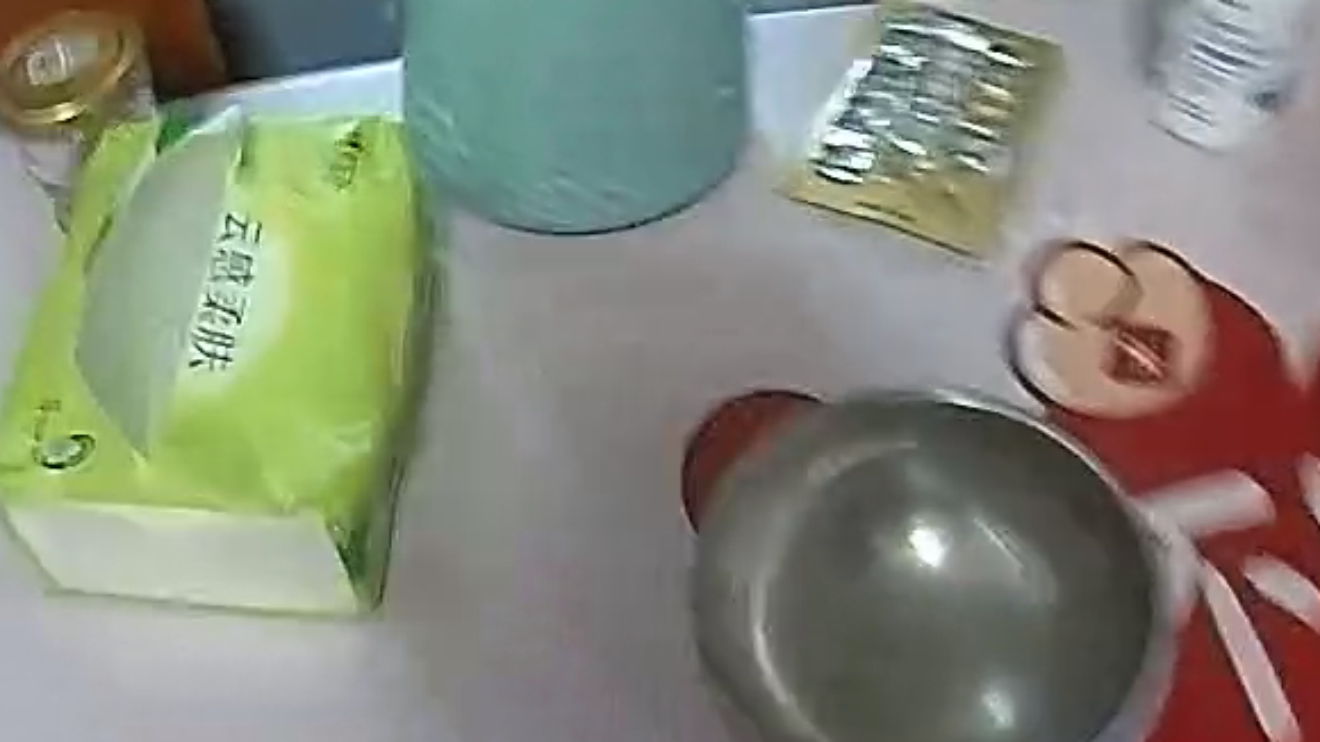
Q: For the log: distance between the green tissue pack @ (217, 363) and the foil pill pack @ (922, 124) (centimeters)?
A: That's roughly 25.9 centimeters.
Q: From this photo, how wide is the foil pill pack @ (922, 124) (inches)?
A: I'd say 2.8 inches.
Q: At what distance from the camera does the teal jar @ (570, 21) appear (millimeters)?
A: About 384 millimeters from the camera.
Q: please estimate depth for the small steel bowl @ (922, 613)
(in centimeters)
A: Roughly 33.6 centimeters from the viewpoint.
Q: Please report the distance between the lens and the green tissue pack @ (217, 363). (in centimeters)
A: The depth is 36.1 centimeters.
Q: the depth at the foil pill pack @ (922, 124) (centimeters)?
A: Close to 47.3 centimeters.
